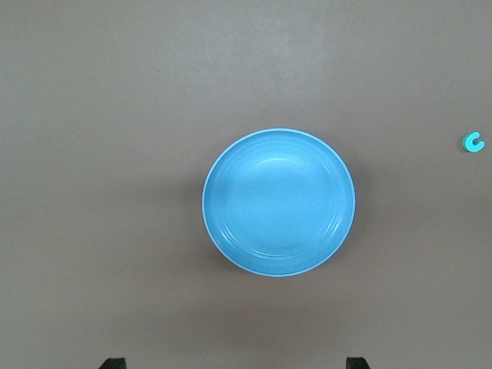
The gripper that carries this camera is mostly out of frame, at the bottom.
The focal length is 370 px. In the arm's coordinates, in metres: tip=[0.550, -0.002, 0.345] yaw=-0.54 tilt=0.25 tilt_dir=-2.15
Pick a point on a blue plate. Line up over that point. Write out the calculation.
Blue plate: pixel (279, 202)
Spot straight below the gripper: (255, 186)
Gap right in the picture: about 0.032 m
Gap up in the picture: about -0.023 m
Picture right, in the arm's axes = (cos(yaw), sin(yaw)) = (cos(-0.54), sin(-0.54)) = (0.858, -0.514)
Picture up, in the arm's axes = (-sin(yaw), cos(yaw)) = (0.514, 0.858)
Move = gap right * picture right + gap up * picture up = 0.032 * (0.858, -0.514) + (-0.023) * (0.514, 0.858) = (0.016, -0.036) m
New position = tip + move = (0.550, -0.002) + (0.016, -0.036) = (0.566, -0.038) m
Distance to move = sqrt(0.016^2 + (-0.036)^2) = 0.039 m
Lined up already (within 0.02 m)? 0.039 >= 0.02, so no
